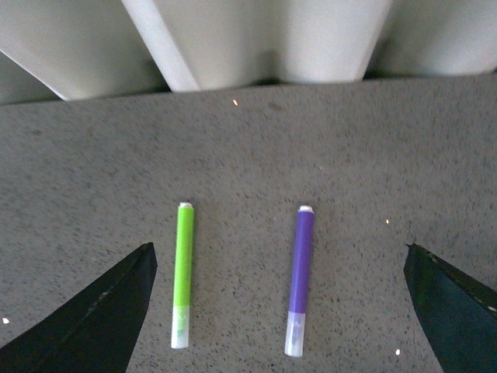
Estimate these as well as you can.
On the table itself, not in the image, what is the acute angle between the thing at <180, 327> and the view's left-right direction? 90°
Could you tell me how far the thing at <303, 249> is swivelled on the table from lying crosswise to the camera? 82°
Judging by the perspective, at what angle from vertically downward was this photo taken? 19°
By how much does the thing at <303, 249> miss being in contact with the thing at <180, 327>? 3.3 in
